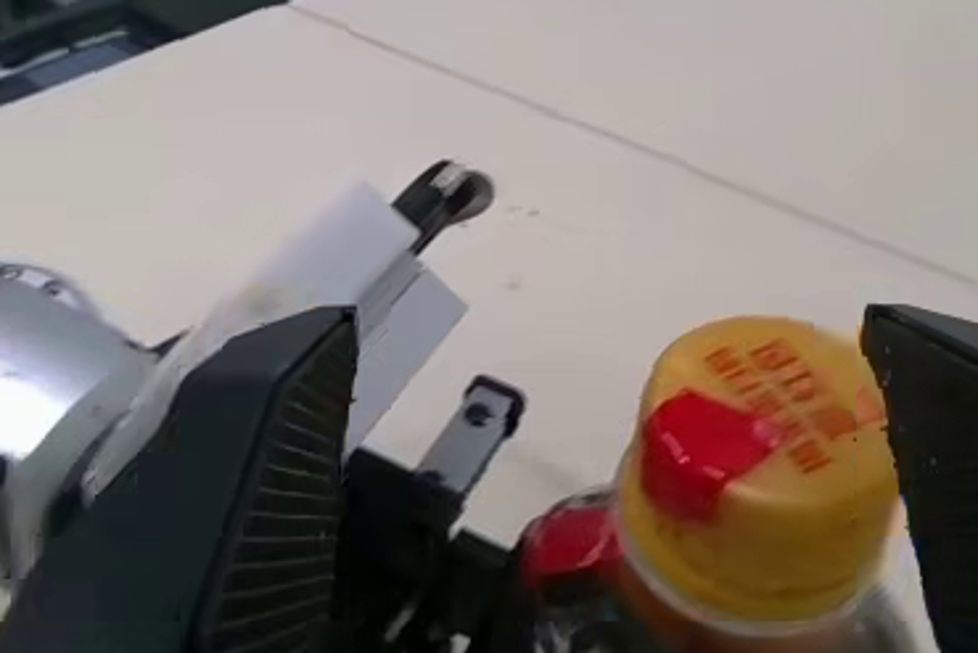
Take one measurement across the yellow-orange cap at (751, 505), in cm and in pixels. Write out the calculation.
True size ≈ 3.4 cm
Edge pixels: (718, 615), (808, 325)
Size in pixels = √((808 - 718)² + (615 - 325)²) = 304 px
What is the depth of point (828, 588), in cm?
10.9
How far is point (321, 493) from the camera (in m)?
0.085
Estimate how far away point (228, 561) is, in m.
0.062
